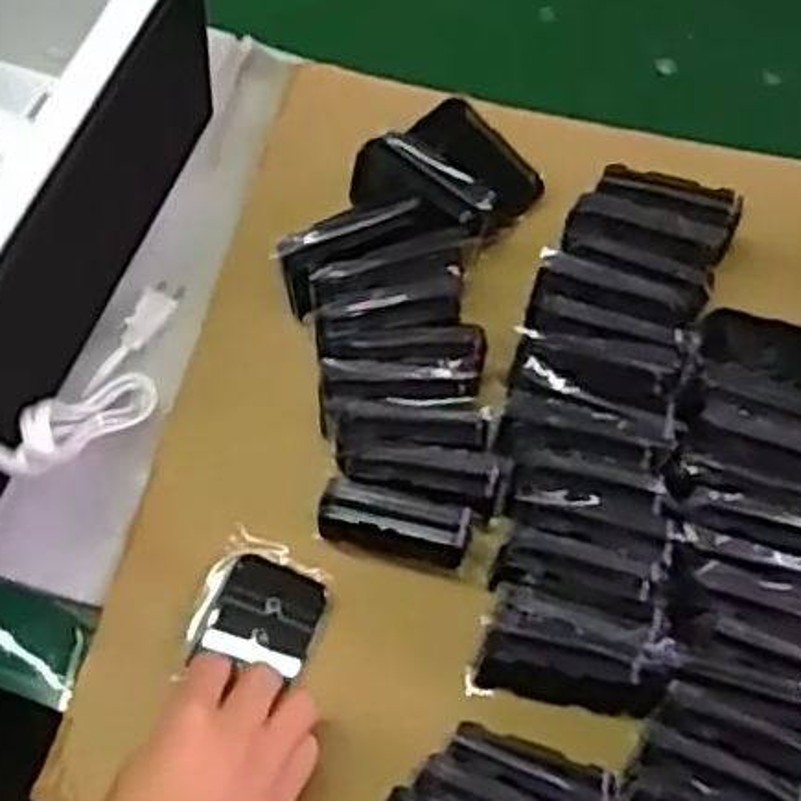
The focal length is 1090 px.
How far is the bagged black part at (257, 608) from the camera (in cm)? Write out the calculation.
Endpoints: (279, 559), (238, 664)
Actual size ≈ 6.4 cm
Apparent size = √((279 − 238)² + (664 − 559)²) = 113 px
Distance from the camera = focal length × actual size / apparent size = 1090 × 6.4 / 113 = 61.7 cm
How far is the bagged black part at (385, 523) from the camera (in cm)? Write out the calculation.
Endpoints: (318, 504), (470, 544)
Actual size ≈ 8.7 cm
Apparent size = √((470 − 318)² + (544 − 504)²) = 157 px
Distance from the camera = focal length × actual size / apparent size = 1090 × 8.7 / 157 = 60.4 cm
